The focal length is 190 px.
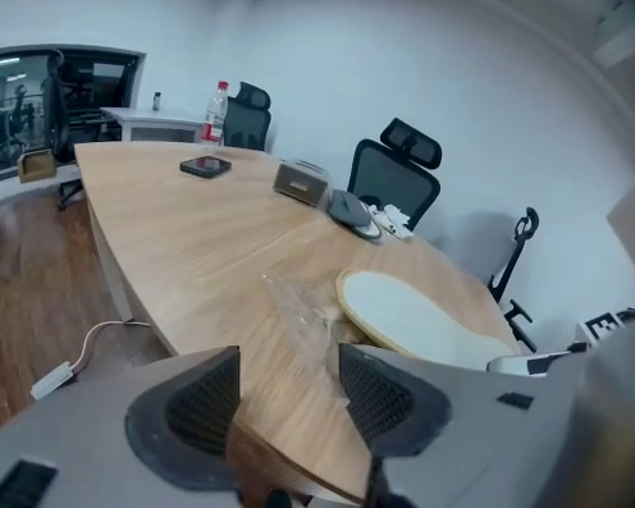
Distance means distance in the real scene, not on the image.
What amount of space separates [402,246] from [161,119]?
1708mm

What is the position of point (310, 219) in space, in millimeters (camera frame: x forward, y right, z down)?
(386, -13, -70)

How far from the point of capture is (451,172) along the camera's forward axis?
4.059 ft

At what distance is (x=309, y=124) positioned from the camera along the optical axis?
1.50 meters

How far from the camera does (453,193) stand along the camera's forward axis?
1.28 meters

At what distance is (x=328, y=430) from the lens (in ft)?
0.35

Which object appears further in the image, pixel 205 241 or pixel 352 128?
pixel 352 128

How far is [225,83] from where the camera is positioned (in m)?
0.45

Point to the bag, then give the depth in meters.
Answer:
(305, 307), 0.192 meters

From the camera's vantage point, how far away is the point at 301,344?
156 millimetres

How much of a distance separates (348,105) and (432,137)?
2.220ft

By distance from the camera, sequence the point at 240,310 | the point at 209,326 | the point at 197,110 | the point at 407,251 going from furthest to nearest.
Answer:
the point at 197,110 > the point at 407,251 > the point at 240,310 > the point at 209,326

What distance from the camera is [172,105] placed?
1.50 meters

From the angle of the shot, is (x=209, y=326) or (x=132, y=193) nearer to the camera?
(x=209, y=326)

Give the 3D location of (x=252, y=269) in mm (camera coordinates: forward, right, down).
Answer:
(202, -70, 17)

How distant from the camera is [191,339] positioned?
113 millimetres

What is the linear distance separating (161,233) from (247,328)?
0.490 ft

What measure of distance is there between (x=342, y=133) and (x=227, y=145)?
91.2 cm
